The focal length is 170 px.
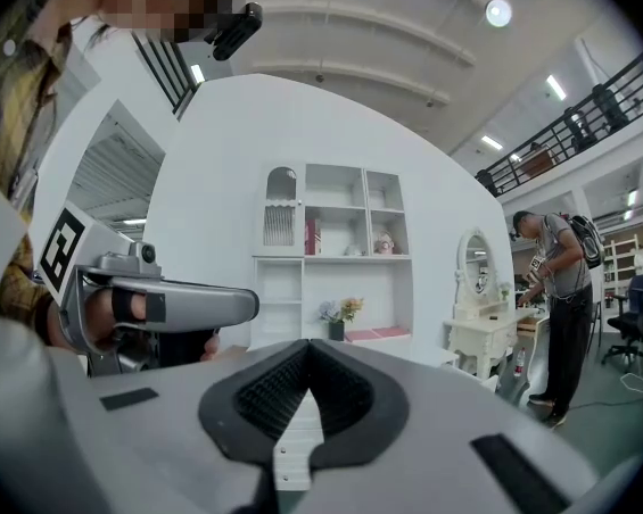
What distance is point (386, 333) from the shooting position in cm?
105.5

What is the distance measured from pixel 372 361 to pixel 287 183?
1.092 m

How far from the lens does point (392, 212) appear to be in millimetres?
1096

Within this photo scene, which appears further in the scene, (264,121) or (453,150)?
(453,150)

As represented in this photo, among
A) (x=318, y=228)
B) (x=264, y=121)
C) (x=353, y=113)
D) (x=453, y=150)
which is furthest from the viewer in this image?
(x=453, y=150)

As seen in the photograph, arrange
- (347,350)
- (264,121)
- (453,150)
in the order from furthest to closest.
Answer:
(453,150) → (264,121) → (347,350)

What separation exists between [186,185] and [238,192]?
1.691ft

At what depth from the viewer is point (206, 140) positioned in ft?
4.090

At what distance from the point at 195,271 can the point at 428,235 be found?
6.249 feet

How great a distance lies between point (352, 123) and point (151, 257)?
2.001 metres

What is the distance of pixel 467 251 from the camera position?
1.422 m

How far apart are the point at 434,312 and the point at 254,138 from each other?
2.188 m

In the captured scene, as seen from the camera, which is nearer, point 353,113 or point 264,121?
point 264,121

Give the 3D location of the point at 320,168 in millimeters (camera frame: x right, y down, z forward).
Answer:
(-4, -618, 1122)

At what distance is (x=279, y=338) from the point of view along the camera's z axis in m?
1.015

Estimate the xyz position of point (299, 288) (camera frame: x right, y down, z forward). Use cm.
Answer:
(-14.7, 21.5, 115.9)

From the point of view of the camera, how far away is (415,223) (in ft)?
4.530

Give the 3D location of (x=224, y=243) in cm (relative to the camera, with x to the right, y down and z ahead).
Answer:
(-69.7, -9.3, 113.2)

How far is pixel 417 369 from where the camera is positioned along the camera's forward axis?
66 millimetres

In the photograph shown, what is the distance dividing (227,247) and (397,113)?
231.60 inches

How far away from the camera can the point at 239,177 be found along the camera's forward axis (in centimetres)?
122.4

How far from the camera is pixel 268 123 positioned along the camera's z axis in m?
1.352

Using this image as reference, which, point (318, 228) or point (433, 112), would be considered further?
point (433, 112)
